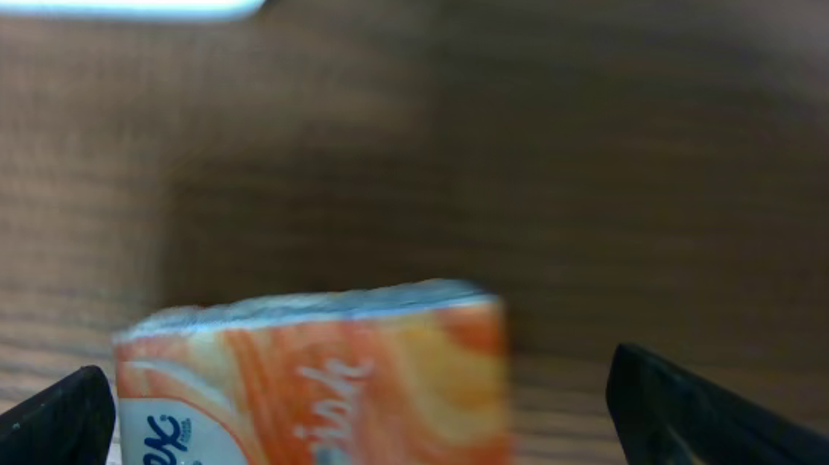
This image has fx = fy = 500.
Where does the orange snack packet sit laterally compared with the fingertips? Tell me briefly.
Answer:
0.8 cm left, more or less.
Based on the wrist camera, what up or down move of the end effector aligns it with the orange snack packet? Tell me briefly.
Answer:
0.7 cm up in the tool frame.
